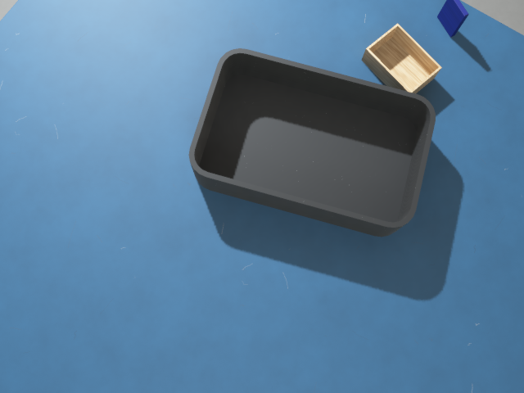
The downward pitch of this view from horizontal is 76 degrees.
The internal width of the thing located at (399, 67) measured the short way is 5.5 cm.
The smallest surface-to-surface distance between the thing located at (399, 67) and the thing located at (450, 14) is 6.3 cm.
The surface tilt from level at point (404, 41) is 89 degrees.
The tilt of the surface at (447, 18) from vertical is 0 degrees.
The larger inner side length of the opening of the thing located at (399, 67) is 8.2 cm.
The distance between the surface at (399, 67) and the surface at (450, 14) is 9.9 cm.
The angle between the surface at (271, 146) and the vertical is 90 degrees.
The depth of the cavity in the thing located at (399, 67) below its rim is 3.0 cm.
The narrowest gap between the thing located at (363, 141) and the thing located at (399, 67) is 1.4 cm.
